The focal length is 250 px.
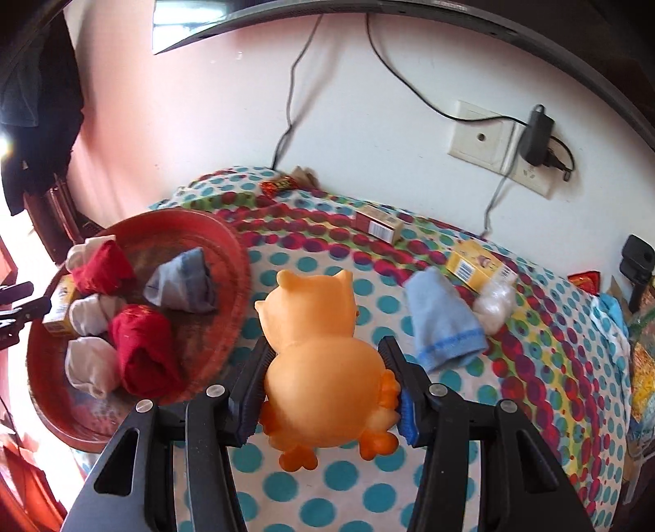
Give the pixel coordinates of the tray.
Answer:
(233, 310)

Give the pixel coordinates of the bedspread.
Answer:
(368, 502)

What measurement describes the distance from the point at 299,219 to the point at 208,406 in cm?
31.5

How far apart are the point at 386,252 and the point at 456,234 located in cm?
13.7

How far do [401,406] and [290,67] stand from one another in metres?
0.447

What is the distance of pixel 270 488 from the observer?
128mm

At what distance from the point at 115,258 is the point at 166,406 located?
230mm

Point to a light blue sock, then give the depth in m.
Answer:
(441,318), 0.203 m

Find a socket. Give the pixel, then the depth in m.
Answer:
(483, 137), 0.252 m

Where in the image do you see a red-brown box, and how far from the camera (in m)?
[378, 222], 0.315 m

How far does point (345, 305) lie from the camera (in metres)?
0.107

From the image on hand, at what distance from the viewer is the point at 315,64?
0.280 meters

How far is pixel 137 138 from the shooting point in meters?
0.529

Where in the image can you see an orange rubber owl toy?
(324, 360)

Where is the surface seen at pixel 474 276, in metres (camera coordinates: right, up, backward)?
(0.178, 0.003, -0.266)

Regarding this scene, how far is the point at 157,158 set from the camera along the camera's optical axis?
549mm

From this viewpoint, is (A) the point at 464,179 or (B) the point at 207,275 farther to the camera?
(A) the point at 464,179

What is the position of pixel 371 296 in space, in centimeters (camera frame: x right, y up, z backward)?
(4.7, -1.9, -26.2)

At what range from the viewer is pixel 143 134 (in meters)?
0.509

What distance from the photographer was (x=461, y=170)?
0.305 meters

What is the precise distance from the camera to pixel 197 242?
0.307 metres

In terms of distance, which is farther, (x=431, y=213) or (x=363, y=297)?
(x=431, y=213)

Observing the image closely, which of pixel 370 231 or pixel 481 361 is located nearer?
pixel 481 361
